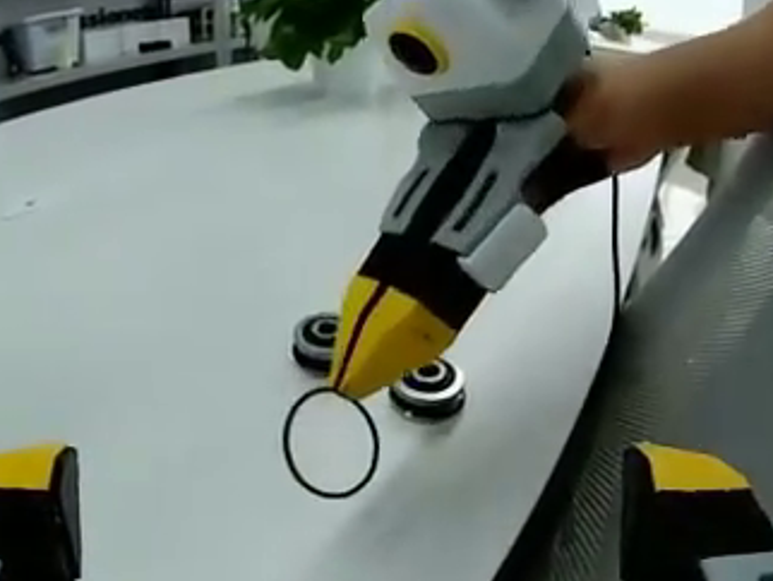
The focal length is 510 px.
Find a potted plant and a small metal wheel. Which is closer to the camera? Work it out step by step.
Potted plant: at (303, 15), depth: about 88.3 cm
Small metal wheel: at (433, 394), depth: about 25.5 cm
Comparison: 25.5 < 88.3
Closer to the camera: small metal wheel
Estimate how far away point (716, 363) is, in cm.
21.8
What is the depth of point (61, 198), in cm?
52.7
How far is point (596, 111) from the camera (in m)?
0.203
